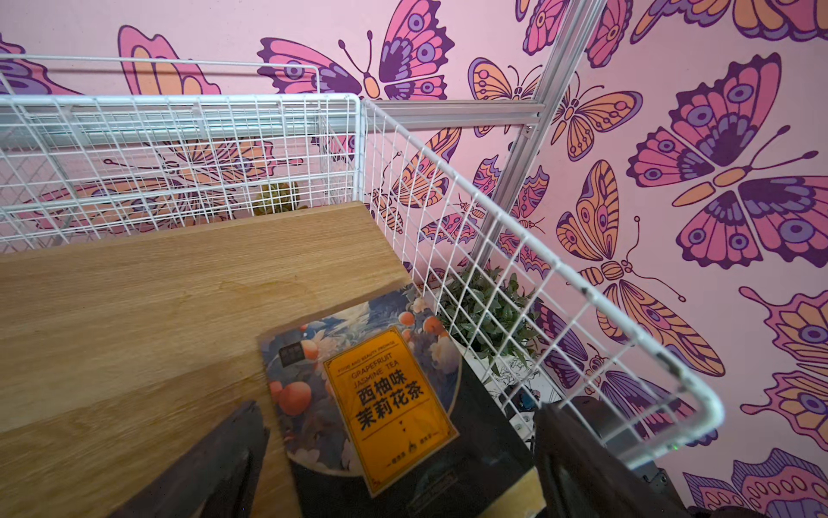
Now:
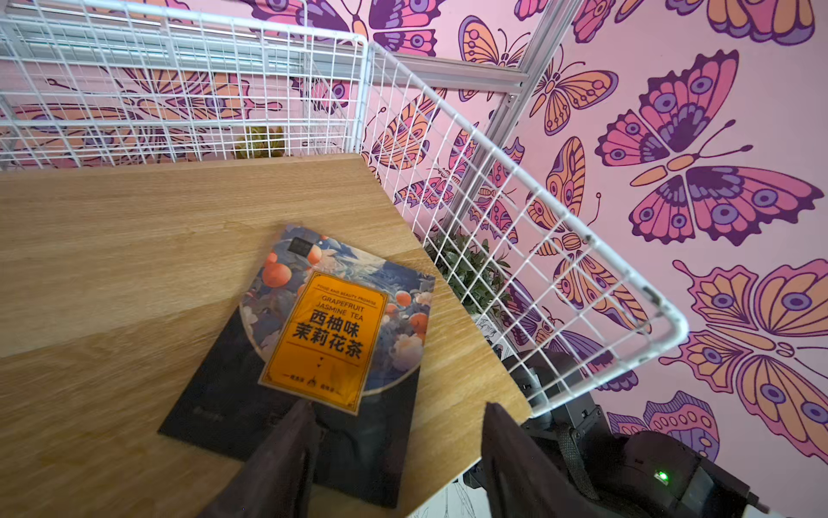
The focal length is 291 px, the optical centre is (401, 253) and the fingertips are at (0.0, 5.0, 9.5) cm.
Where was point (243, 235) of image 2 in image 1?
[236, 295]
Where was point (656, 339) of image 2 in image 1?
[684, 421]
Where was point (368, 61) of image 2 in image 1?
[362, 116]
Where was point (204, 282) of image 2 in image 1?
[191, 347]
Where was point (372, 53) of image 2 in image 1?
[365, 109]
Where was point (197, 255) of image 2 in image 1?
[189, 319]
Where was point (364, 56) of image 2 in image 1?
[357, 113]
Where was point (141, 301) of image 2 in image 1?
[128, 370]
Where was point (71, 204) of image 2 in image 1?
[85, 276]
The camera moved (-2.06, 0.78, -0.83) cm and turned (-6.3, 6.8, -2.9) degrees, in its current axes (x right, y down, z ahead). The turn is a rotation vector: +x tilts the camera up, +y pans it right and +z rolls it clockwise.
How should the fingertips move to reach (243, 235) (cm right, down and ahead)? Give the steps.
Match in image 1: (236, 295)
Lens distortion: small
Without the rotation = (236, 295) rotated by (6.3, -6.8, 2.9) degrees = (187, 255)
Shift in x = 187 - 243 = -56 px
Pixels from centre = 187 - 401 = -214 px
Depth = (focal length · move right - pixels from centre · move ahead) / shift = (291 · (-2.06) - (-214) · (-0.83)) / (-56) = (-599.46 - 177.62) / (-56) = -777.08 / (-56) = 13.9 cm
Right of the camera = (x - centre x) · depth / focal length = (243 - 401) · 13.9 / 291 = -7.5 cm
Down from the camera = (y - centre y) · depth / focal length = (235 - 253) · 13.9 / 291 = -0.9 cm
From the fingertips = (right, down, depth) - fingertips = (-7.5, -0.9, 13.9) - (0.0, 5.0, 9.5) = (-7.5, -5.9, 4.4) cm
Between the fingers? no
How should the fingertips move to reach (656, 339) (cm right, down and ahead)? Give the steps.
Match in image 1: (684, 421)
Lens distortion: small
Without the rotation = (684, 421) rotated by (6.3, -6.8, 2.9) degrees = (605, 379)
Shift in x = 605 - 656 = -51 px
Pixels from centre = 605 - 401 = 204 px
Depth = (focal length · move right - pixels from centre · move ahead) / shift = (291 · (-2.06) - 204 · (-0.83)) / (-51) = (-599.46 - (-169.32)) / (-51) = -430.14 / (-51) = 8.4 cm
Right of the camera ≈ 7.4 cm
Down from the camera ≈ 2.3 cm
From the fingertips = (right, down, depth) - fingertips = (7.4, 2.3, 8.4) - (0.0, 5.0, 9.5) = (7.4, -2.7, -1.1) cm
Between the fingers? no
